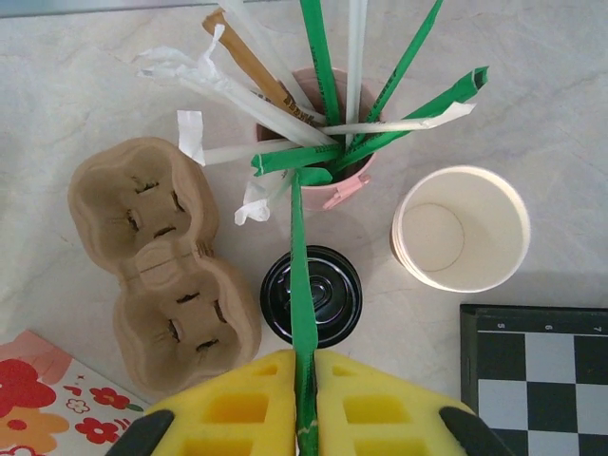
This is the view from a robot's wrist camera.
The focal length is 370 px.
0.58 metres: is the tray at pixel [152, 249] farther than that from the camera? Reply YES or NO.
NO
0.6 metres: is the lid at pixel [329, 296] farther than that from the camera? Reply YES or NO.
NO
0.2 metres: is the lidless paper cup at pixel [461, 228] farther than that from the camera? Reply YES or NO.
YES
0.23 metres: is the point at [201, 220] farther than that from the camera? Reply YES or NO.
YES
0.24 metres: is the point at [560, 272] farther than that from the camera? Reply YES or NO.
YES
